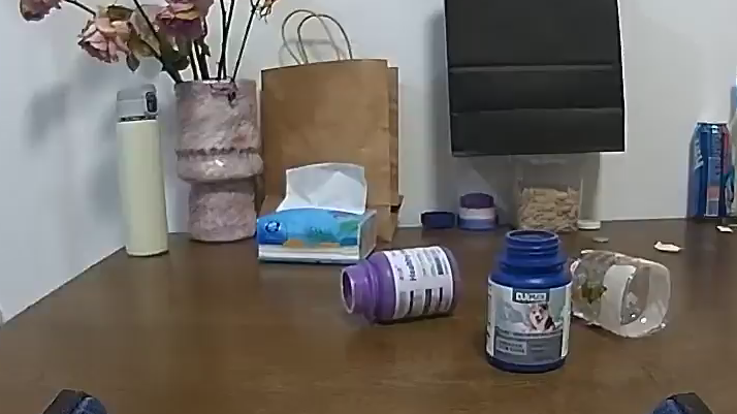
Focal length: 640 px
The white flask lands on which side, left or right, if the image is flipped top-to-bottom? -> left
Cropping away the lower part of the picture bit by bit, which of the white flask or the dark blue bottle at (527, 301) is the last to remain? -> the white flask
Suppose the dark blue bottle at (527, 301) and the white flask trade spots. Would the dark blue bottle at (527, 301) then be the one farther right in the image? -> no
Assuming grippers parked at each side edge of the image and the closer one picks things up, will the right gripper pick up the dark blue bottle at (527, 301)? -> yes
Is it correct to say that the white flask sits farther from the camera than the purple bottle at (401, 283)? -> yes
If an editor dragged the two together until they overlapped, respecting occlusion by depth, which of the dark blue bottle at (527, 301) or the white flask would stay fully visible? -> the dark blue bottle
